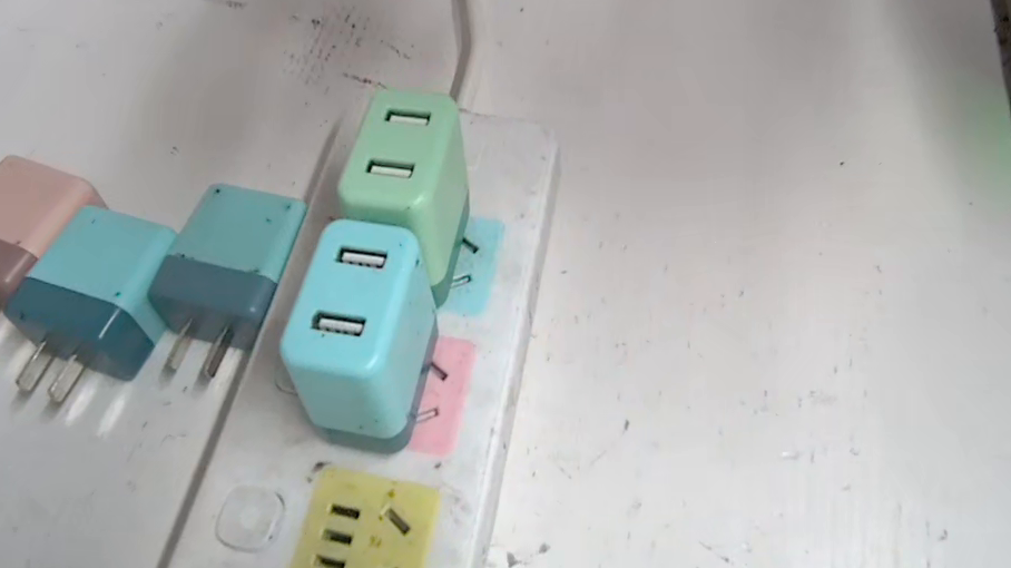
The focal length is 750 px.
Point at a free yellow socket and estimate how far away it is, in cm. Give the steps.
Position in the image: (361, 545)
Edge pixels: (301, 533), (425, 562)
Size in pixels = sqrt((425 - 301)**2 + (562 - 533)**2) = 127 px
Actual size ~ 3.3 cm
Distance from the camera = focal length * actual size / size in pixels = 750 * 3.3 / 127 = 19.5 cm
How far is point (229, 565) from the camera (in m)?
0.19
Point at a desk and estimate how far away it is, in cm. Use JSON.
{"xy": [756, 335], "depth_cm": 25.2}
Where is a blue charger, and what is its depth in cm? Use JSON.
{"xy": [355, 335], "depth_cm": 17.4}
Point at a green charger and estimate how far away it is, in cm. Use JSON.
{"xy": [402, 163], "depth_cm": 19.7}
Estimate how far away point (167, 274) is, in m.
0.24
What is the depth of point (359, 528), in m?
0.20
